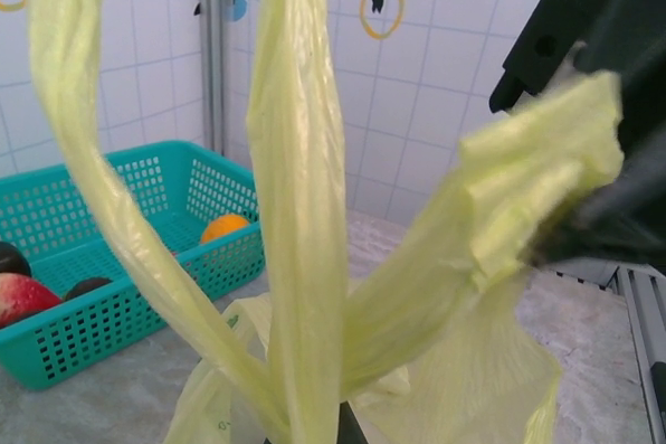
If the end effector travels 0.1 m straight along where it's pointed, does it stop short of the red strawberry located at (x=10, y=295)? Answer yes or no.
Yes.
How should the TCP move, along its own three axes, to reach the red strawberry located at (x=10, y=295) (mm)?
Left 290 mm; down 156 mm; forward 281 mm.
